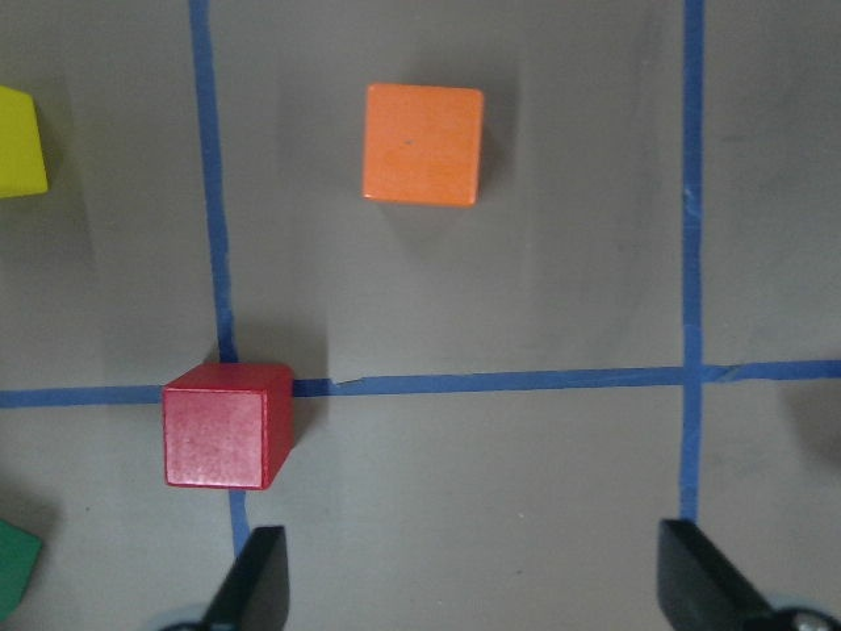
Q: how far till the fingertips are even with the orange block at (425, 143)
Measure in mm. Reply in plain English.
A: Roughly 113 mm.
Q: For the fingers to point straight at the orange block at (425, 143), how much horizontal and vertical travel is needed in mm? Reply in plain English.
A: About 11 mm left and 119 mm up.
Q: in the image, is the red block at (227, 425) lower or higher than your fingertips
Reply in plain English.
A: The red block at (227, 425) is higher in the image.
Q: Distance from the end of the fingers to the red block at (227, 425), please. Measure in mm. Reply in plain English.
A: I estimate 158 mm.
